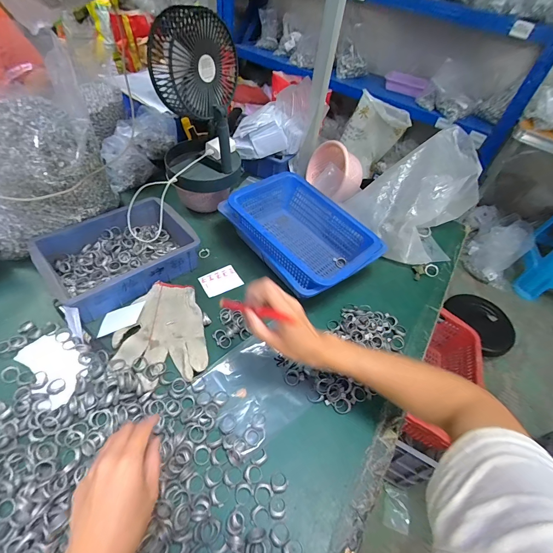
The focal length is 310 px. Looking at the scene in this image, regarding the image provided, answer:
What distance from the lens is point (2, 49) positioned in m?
0.86

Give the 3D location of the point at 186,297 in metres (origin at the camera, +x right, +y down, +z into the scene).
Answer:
(-0.162, 0.037, 0.570)

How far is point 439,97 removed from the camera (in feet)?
6.86

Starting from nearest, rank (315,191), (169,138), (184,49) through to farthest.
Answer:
(184,49), (315,191), (169,138)

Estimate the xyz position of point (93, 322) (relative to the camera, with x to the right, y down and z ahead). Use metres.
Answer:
(-0.308, 0.078, 0.528)

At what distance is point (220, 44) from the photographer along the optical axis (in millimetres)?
561

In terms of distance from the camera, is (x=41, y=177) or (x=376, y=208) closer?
(x=41, y=177)

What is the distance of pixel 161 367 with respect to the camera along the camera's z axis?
48.1cm

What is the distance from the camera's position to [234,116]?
924mm

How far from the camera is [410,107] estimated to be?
2300 millimetres

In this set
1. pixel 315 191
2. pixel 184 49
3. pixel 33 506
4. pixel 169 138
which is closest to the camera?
pixel 33 506

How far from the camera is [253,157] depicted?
80.7 centimetres

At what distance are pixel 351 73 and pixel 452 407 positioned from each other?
2.55 meters

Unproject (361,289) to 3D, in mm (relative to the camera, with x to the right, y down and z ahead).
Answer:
(178, 27, 659)

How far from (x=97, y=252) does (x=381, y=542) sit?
115.6cm

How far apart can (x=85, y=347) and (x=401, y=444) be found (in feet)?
2.77

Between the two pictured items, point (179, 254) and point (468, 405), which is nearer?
point (468, 405)

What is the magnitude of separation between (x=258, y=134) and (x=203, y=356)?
1.836 feet

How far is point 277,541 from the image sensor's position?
1.188 feet

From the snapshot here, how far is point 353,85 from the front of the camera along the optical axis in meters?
2.11

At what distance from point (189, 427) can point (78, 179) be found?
454 mm

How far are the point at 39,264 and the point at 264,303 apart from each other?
0.41 metres

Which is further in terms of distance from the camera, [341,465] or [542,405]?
[542,405]
